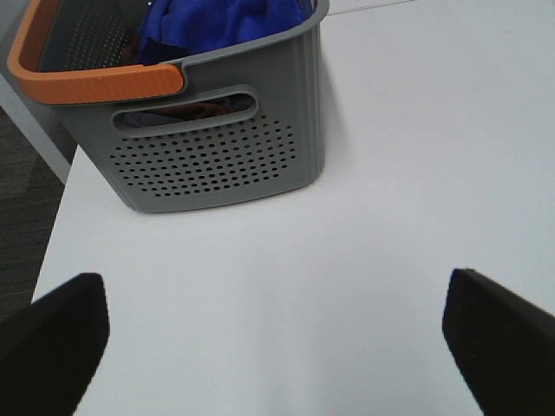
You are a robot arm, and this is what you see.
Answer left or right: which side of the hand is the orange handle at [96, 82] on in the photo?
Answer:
left
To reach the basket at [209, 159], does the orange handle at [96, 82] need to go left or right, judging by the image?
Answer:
right
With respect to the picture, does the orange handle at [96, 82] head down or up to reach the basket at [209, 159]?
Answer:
down
